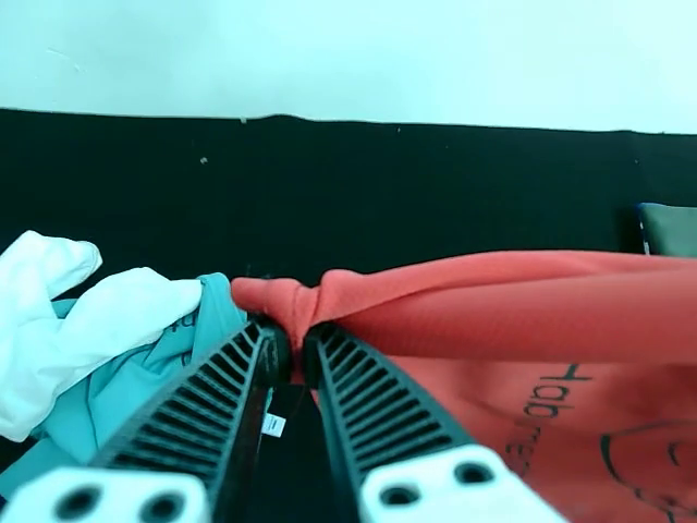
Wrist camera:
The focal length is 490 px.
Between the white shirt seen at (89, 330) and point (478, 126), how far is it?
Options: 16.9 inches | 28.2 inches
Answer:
16.9 inches
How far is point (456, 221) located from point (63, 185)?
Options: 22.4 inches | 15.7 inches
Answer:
15.7 inches
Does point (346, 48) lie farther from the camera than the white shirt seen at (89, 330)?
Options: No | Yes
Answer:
Yes
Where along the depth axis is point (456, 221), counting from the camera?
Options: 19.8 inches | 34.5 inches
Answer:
19.8 inches
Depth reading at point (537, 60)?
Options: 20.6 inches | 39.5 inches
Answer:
20.6 inches
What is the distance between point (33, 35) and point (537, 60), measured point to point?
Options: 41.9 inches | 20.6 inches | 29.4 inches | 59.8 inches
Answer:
20.6 inches
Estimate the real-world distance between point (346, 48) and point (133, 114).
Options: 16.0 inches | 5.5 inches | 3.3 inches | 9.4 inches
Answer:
9.4 inches
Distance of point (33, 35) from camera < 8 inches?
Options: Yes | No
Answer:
No
